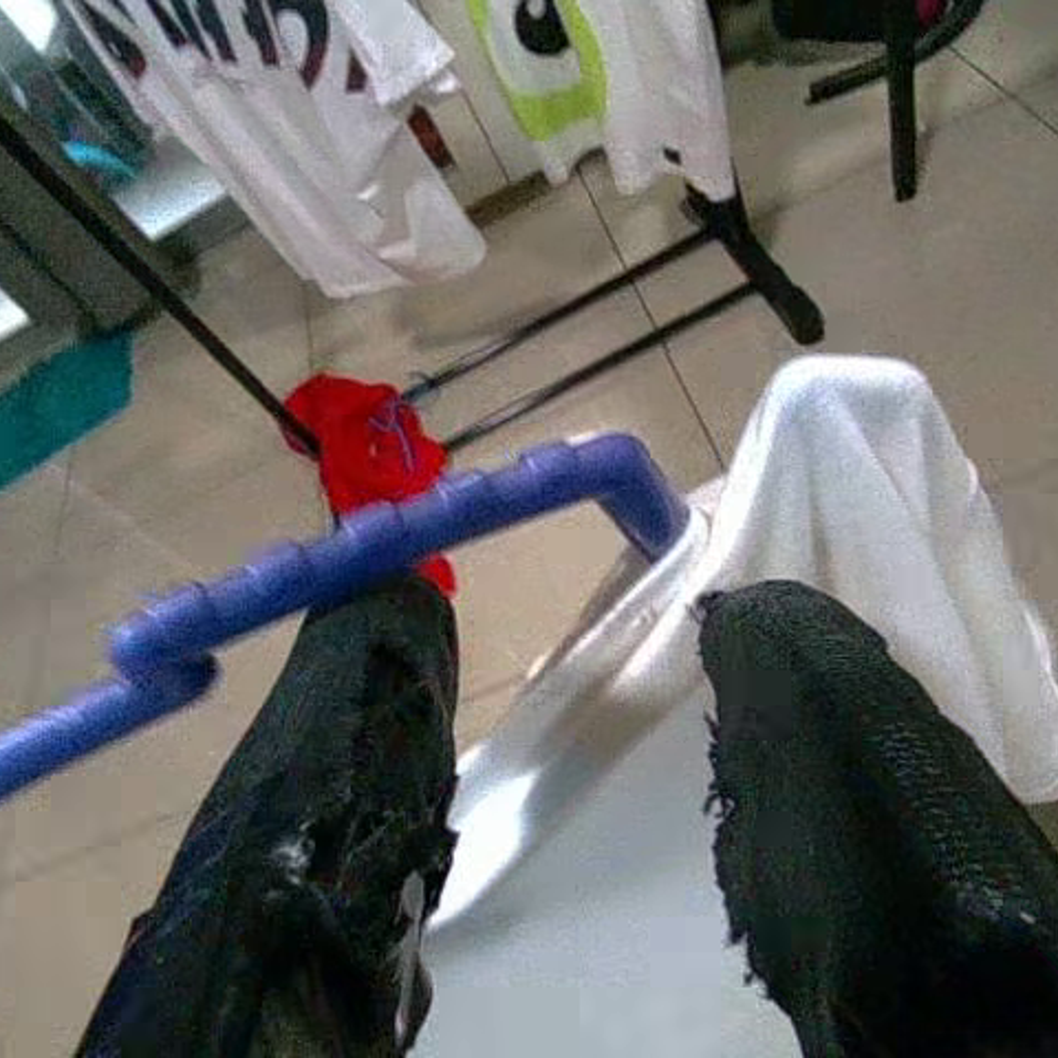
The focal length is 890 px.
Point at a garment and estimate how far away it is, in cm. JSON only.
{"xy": [620, 76], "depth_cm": 88.7}
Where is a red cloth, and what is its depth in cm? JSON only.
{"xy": [380, 452], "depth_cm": 114.9}
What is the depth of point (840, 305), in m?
1.04
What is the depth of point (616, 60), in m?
0.88
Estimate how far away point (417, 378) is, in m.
1.27
